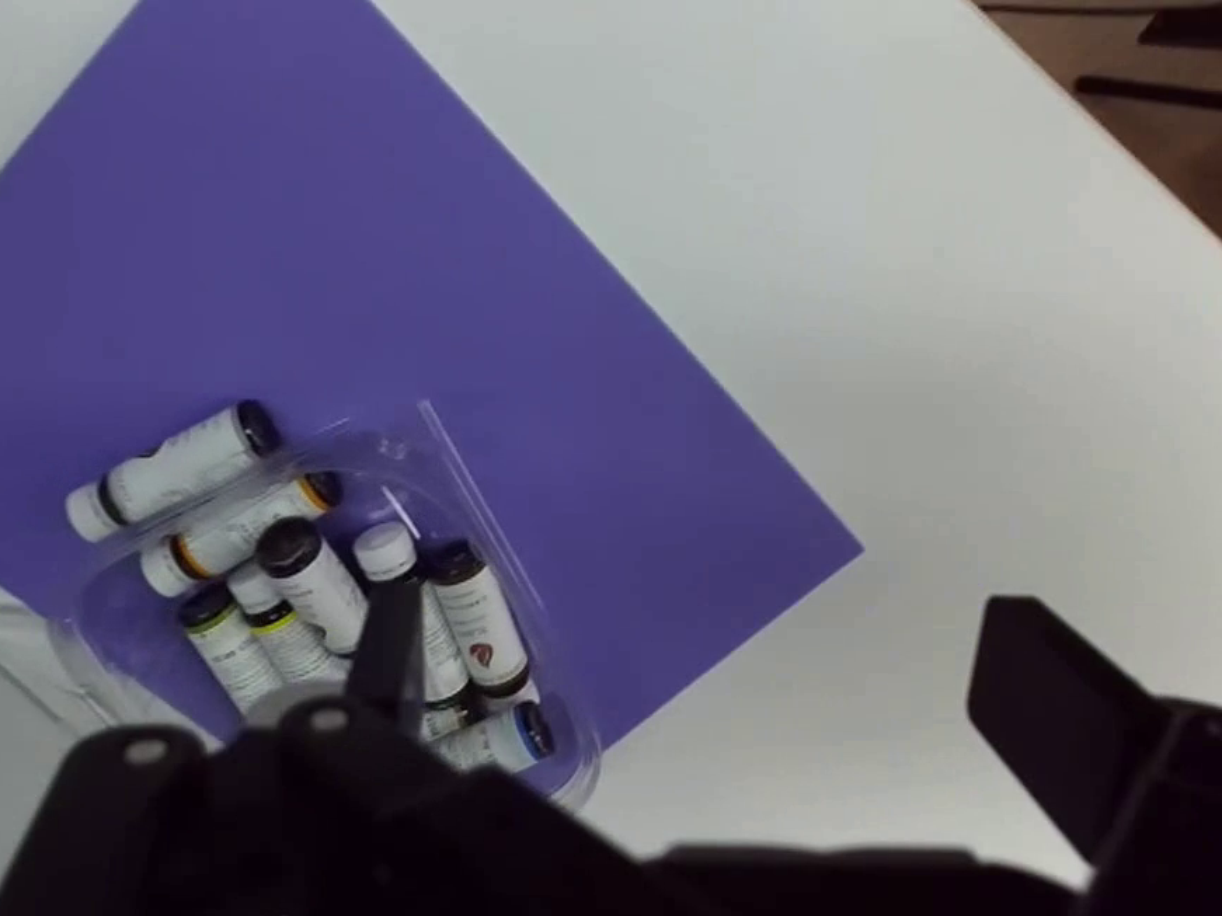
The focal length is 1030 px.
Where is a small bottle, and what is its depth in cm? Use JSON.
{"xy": [209, 450], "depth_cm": 36.4}
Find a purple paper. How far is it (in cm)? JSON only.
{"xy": [260, 229], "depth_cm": 35.1}
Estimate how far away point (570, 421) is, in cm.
39.0
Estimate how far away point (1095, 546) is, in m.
0.429
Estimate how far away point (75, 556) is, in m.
0.406
